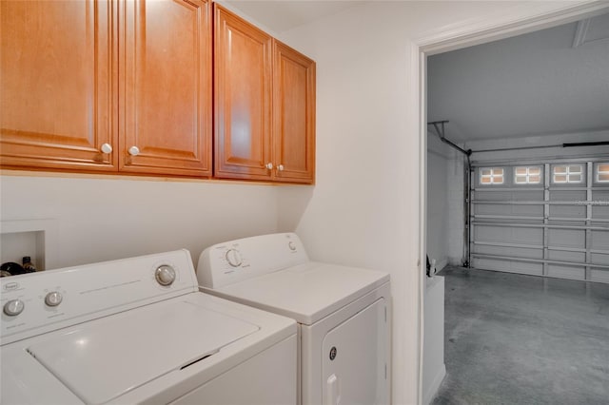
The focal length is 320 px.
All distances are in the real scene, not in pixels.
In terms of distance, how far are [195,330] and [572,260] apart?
6984 millimetres

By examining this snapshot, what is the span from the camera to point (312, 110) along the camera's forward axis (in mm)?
2010

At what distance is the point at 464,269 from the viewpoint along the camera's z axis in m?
6.45

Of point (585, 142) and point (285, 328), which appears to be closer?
point (285, 328)

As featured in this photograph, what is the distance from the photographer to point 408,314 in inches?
68.6

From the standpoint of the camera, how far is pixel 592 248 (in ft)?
18.0

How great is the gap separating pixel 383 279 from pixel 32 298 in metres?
1.45

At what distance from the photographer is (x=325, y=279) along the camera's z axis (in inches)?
63.6

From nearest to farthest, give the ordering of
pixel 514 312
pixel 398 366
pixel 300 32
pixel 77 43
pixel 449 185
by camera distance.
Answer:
pixel 77 43 → pixel 398 366 → pixel 300 32 → pixel 514 312 → pixel 449 185

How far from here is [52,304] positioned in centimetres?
101

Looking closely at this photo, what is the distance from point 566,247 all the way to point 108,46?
7253 mm

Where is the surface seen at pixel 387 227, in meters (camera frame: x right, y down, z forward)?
(0.48, 0.14, 1.80)

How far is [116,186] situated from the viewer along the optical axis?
144 cm

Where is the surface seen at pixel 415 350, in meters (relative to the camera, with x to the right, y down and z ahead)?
(0.61, 0.81, 1.73)

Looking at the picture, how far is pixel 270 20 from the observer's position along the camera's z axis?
204 cm

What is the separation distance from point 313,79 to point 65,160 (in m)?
1.47

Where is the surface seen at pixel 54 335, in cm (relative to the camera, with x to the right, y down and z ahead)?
(-77, 41, 97)

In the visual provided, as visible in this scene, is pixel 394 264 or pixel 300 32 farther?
pixel 300 32

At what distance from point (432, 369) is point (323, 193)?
59.2 inches

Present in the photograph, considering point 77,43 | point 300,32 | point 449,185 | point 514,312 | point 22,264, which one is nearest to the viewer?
point 77,43

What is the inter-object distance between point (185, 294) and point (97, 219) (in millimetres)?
504

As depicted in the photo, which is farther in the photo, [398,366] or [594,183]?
[594,183]

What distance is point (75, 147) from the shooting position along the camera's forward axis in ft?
3.18
